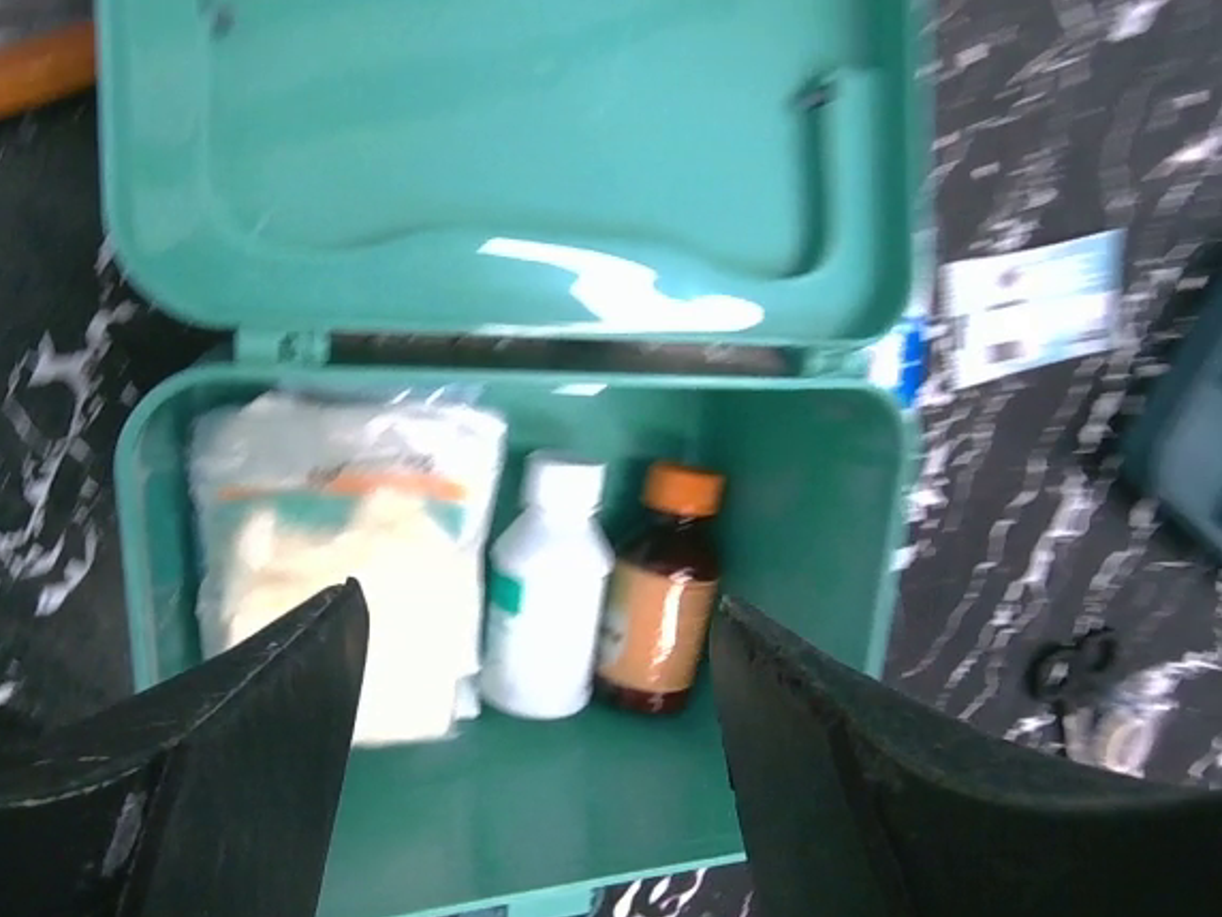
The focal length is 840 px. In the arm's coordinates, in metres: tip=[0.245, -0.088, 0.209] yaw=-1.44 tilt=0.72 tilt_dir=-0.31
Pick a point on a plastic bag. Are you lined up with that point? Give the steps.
Plastic bag: at (319, 494)
Spot straight below the gripper: (402, 480)
Offset right in the picture ~ -0.025 m
Offset up in the picture ~ -0.002 m
Picture right, in the arm's axes = (cos(yaw), sin(yaw)) = (cos(-1.44), sin(-1.44)) = (0.130, -0.991)
Picture up, in the arm's axes = (-sin(yaw), cos(yaw)) = (0.991, 0.130)
Move = offset right * picture right + offset up * picture up = -0.025 * (0.130, -0.991) + (-0.002) * (0.991, 0.130) = (-0.005, 0.025) m
Target = tip + move = (0.245, -0.088) + (-0.005, 0.025) = (0.240, -0.063) m
Length of the move = sqrt((-0.005)**2 + 0.025**2) = 0.025 m
Lined up (within 0.02 m)? 0.025 >= 0.02, so no
